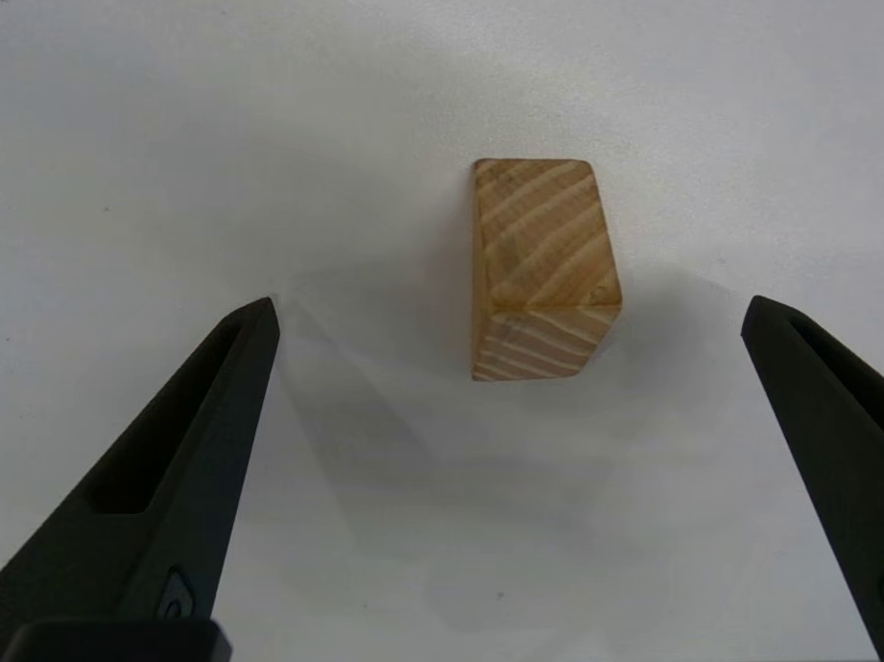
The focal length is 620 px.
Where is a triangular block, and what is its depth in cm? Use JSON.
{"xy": [541, 268], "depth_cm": 11.8}
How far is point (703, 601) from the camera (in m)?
0.177
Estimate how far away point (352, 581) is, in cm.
15.8
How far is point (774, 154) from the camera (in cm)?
13.6
